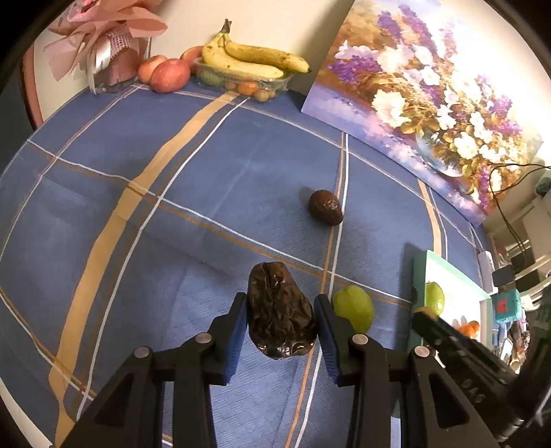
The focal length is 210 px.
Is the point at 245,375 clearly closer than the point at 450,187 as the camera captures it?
Yes

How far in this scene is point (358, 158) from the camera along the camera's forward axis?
321 mm

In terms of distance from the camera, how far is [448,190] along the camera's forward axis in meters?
0.372

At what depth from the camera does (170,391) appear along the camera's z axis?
0.399 ft

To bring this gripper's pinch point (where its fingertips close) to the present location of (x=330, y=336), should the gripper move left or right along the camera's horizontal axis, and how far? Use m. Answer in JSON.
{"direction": "right", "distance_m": 0.021}

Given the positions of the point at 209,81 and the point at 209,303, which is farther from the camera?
the point at 209,81

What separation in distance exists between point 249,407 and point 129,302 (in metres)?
0.137

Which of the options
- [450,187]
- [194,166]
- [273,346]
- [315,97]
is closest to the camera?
[273,346]

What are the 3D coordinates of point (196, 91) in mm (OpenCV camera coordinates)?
(-151, -276, 292)

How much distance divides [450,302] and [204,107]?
514mm

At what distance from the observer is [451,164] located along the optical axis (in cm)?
32.7

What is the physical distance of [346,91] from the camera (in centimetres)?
29.3

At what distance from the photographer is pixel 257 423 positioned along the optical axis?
132 millimetres

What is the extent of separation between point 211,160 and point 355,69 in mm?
296

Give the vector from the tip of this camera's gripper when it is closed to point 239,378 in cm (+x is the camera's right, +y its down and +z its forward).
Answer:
(-3.2, 7.8, 1.7)

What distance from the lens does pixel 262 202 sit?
0.226m

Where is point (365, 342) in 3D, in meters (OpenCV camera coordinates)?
(0.034, 0.039, 0.070)

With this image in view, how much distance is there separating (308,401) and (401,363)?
13.5 cm

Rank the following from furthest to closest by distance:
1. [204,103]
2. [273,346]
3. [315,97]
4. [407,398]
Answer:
1. [315,97]
2. [204,103]
3. [273,346]
4. [407,398]

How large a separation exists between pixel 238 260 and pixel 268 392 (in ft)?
0.403

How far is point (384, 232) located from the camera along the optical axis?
264 mm

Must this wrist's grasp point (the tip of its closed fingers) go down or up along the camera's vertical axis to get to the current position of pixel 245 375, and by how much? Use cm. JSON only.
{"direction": "down", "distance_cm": 7.6}

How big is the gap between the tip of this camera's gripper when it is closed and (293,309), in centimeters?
2.9

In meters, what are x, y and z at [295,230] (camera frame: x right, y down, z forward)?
(0.018, -0.012, 0.224)

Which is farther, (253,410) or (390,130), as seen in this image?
(390,130)

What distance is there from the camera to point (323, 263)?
8.55 inches

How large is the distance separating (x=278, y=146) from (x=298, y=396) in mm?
296
